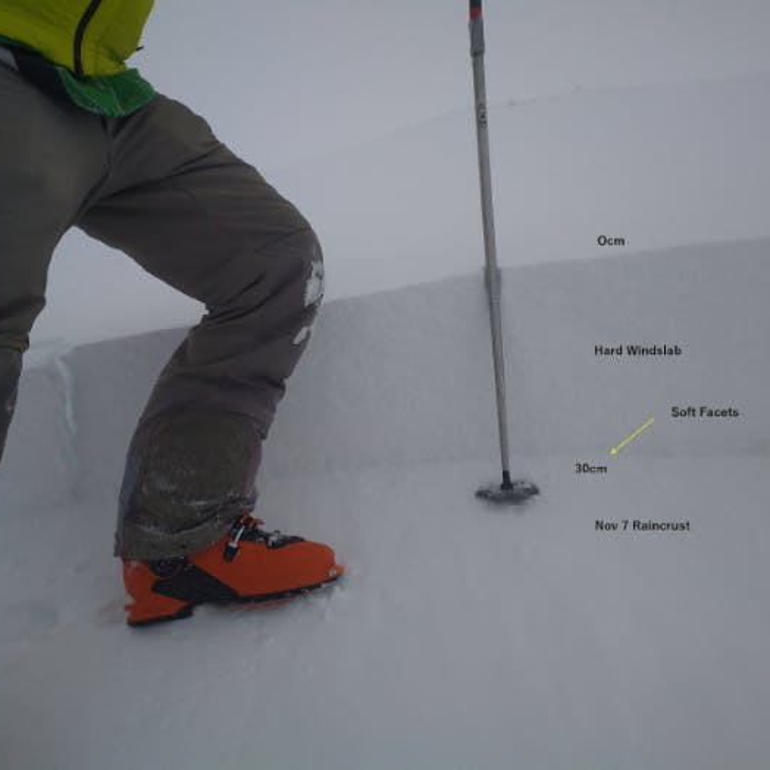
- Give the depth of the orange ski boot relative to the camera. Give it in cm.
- 106.1 centimeters.
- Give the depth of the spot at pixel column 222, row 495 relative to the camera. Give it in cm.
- 107.4 centimeters.
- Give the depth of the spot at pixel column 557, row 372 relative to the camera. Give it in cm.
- 136.1 centimeters.
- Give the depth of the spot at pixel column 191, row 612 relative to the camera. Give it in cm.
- 108.9 centimeters.
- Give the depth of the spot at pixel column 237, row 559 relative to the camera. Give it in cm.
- 105.9 centimeters.
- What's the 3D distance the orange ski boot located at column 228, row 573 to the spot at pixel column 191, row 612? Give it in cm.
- 10.2 centimeters.
